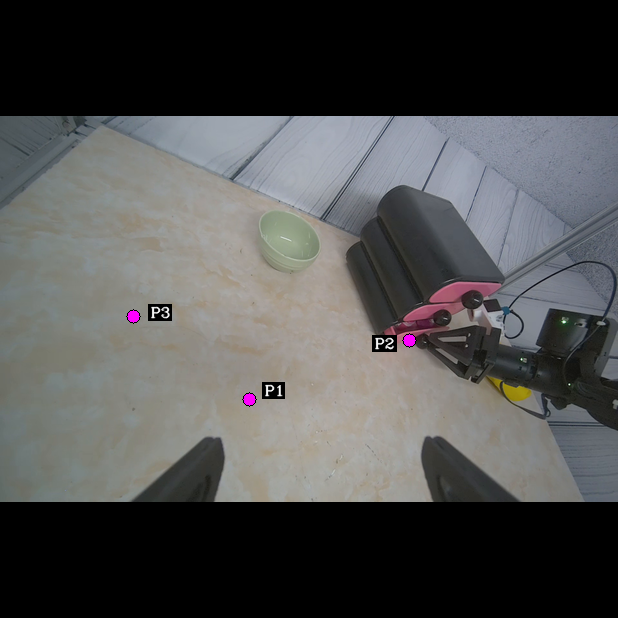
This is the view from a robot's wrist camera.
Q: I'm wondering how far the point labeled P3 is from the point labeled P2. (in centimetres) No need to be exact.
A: Looks like 45 centimeters.
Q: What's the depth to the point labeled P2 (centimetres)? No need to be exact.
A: The camera is 44 centimeters from the point labeled P2.
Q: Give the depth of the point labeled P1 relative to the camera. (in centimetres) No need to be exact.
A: Depth: 28 centimeters.
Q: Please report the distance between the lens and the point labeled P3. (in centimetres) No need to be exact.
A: About 27 centimeters.
